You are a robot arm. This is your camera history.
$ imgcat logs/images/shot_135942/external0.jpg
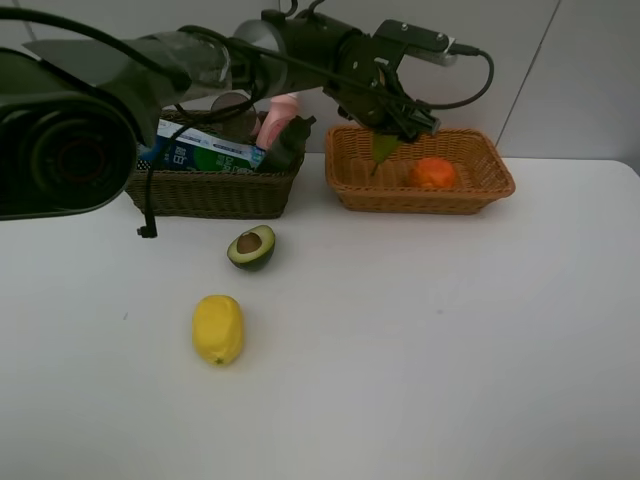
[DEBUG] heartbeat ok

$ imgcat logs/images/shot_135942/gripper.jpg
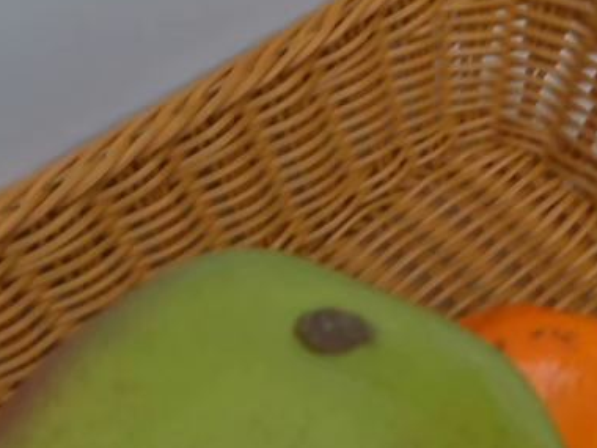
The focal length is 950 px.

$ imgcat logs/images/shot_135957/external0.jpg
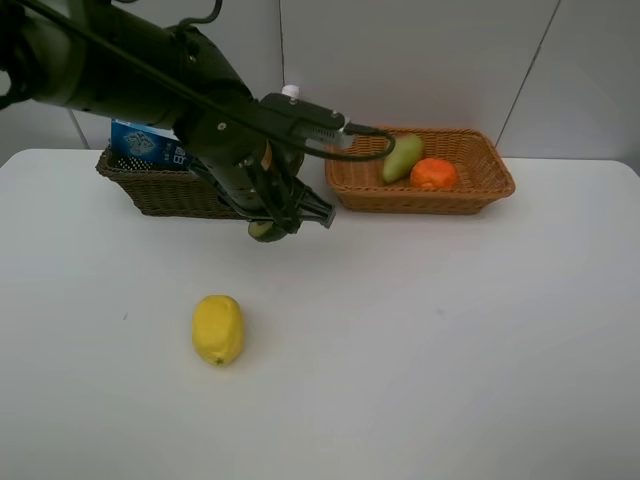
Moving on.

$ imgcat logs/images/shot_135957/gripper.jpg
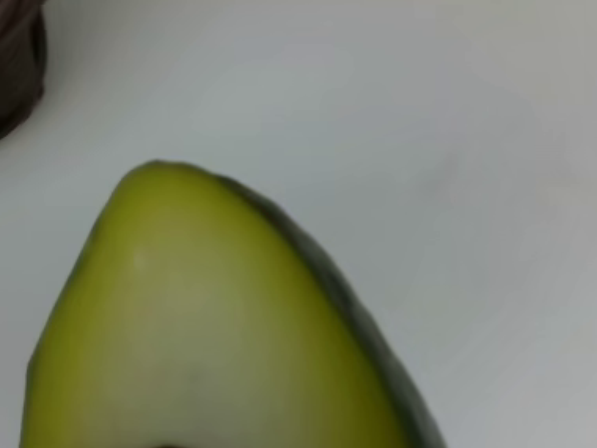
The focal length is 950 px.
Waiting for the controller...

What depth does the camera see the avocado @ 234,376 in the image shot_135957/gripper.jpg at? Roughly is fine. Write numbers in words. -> nine centimetres
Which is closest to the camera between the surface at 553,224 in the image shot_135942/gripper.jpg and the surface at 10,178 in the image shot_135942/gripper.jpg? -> the surface at 10,178 in the image shot_135942/gripper.jpg
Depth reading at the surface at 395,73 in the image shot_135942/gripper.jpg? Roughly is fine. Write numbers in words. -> twenty-eight centimetres
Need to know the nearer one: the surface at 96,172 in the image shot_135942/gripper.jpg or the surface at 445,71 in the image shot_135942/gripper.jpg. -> the surface at 96,172 in the image shot_135942/gripper.jpg
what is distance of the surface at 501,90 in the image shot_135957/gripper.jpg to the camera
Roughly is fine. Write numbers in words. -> twenty-three centimetres
